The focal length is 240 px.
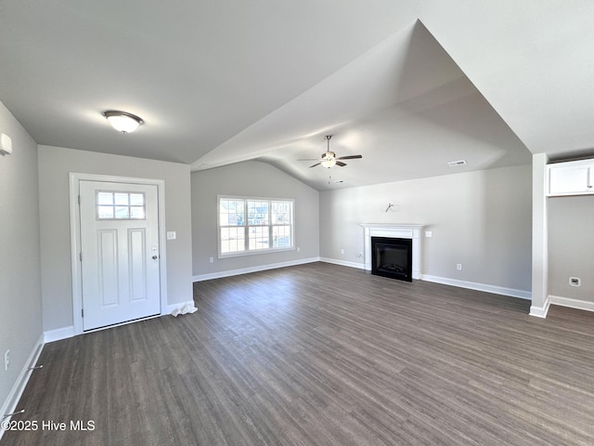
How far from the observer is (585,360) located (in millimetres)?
2533

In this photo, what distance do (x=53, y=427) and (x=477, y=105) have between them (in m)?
5.31

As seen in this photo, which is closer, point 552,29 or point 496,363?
point 552,29

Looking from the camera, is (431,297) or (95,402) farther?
(431,297)

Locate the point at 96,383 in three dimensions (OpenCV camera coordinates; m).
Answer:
(-1.87, 1.49, 2.25)

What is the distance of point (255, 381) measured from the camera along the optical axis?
2258 mm

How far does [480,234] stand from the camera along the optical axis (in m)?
4.93

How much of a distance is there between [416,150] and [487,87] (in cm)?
283

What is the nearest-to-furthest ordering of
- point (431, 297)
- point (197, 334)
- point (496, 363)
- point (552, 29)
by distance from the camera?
point (552, 29)
point (496, 363)
point (197, 334)
point (431, 297)

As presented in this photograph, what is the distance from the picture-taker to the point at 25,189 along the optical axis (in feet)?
8.07

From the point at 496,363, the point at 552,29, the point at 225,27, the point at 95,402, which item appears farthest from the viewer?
the point at 496,363

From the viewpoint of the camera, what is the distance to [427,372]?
2.37 m

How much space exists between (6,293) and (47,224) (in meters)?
1.39

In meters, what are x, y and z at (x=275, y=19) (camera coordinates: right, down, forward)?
(-0.11, -0.98, 1.17)

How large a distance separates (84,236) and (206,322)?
200cm

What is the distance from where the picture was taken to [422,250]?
5.81 metres

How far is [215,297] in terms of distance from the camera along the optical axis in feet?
15.4

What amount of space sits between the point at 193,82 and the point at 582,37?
245 cm

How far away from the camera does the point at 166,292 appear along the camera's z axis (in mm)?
3854

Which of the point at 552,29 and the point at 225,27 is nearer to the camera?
the point at 225,27

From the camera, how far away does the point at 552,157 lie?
3648 millimetres

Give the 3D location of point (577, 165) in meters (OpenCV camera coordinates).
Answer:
(3.84, -0.78, 3.30)

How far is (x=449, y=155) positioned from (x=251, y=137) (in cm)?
378
